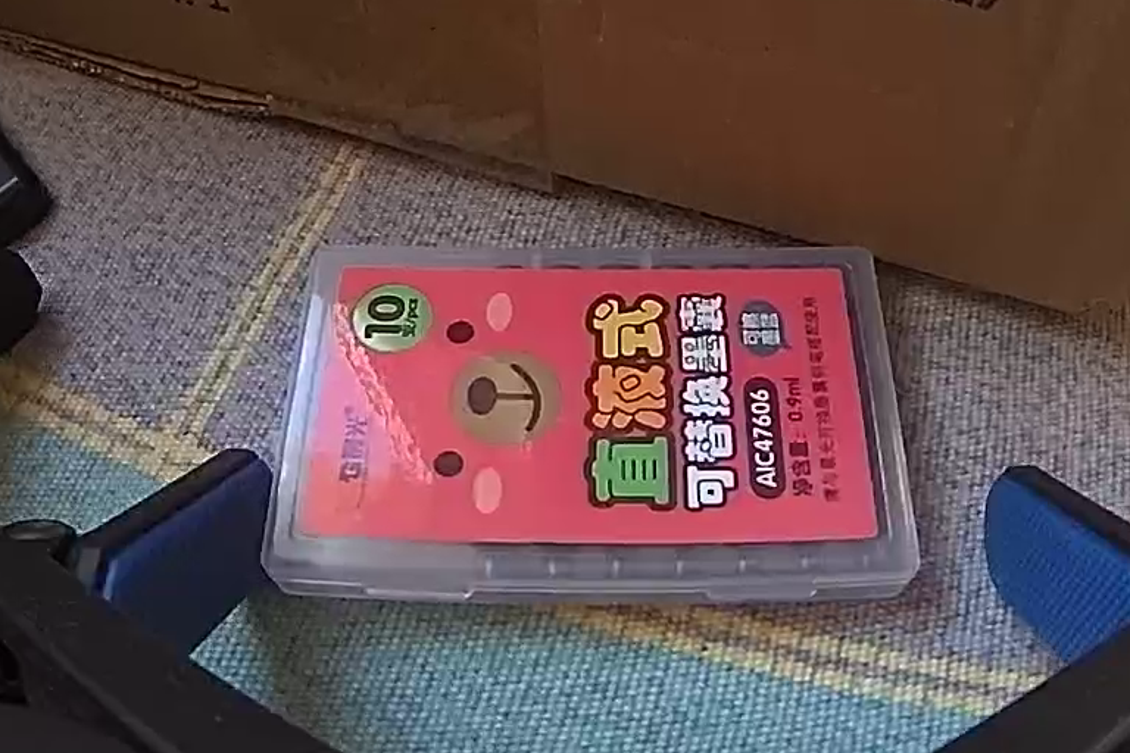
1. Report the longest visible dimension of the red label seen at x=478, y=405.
79 millimetres
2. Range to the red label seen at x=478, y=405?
151 millimetres
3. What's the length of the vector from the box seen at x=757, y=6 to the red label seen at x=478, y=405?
67 millimetres
